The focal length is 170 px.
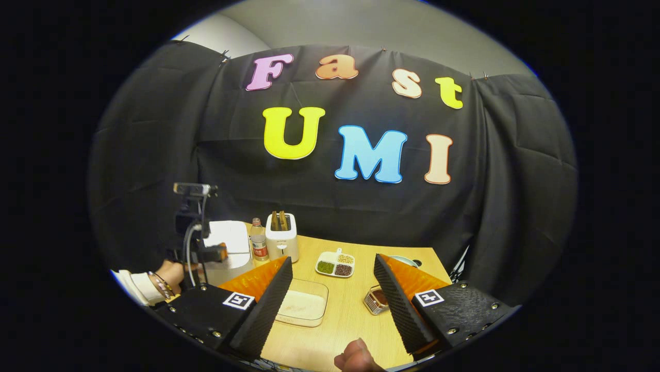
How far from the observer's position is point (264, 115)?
725mm

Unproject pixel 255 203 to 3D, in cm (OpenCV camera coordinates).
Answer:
(-42.7, 9.3, 86.8)

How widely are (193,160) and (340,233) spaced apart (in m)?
1.036

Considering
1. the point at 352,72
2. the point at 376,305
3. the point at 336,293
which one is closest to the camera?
the point at 376,305

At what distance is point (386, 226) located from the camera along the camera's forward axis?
0.844m

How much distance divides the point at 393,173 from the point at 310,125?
0.483 m

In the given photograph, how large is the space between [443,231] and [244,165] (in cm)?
122.8

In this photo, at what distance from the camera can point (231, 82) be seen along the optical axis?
2.150ft

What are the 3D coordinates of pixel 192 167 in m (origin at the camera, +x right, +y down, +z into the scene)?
(-0.859, -0.156, 0.751)

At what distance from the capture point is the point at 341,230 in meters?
0.882

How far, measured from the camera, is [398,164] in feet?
2.466

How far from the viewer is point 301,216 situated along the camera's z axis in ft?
2.895

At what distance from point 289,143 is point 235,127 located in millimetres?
342

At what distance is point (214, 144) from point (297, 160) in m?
0.538

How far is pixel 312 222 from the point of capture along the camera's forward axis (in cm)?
88.9

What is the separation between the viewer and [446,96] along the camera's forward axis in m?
0.619

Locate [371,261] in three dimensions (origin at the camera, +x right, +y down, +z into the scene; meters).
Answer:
(0.180, 0.363, 0.654)

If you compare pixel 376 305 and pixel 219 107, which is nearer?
pixel 376 305

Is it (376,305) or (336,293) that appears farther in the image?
(336,293)

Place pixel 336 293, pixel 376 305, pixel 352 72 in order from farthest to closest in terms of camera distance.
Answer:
pixel 352 72, pixel 336 293, pixel 376 305

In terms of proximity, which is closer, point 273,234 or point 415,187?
point 273,234

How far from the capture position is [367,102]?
2.268 ft

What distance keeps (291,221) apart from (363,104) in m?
0.707
